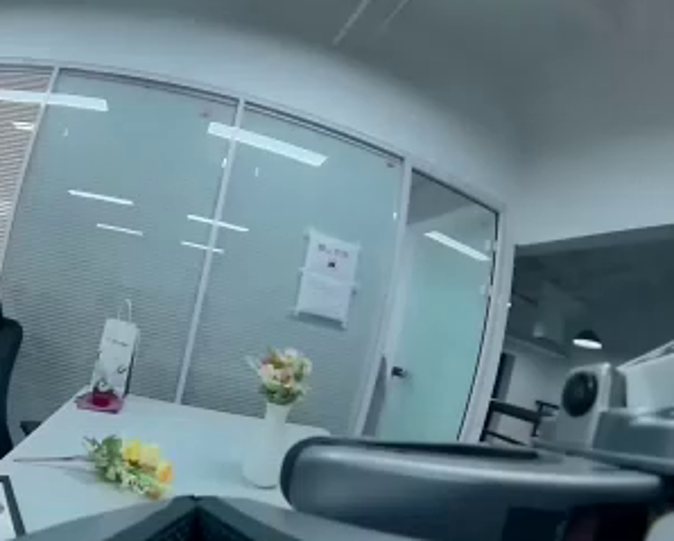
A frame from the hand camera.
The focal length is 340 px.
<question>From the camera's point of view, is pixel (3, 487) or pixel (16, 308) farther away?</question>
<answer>Pixel (16, 308).</answer>
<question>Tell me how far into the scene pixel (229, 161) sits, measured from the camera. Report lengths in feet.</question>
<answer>5.9 feet.</answer>
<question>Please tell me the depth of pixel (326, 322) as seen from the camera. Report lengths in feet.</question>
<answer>6.4 feet.</answer>
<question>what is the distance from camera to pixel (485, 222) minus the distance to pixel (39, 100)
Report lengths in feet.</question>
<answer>4.5 feet.</answer>
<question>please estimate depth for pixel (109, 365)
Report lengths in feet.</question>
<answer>2.8 feet.</answer>
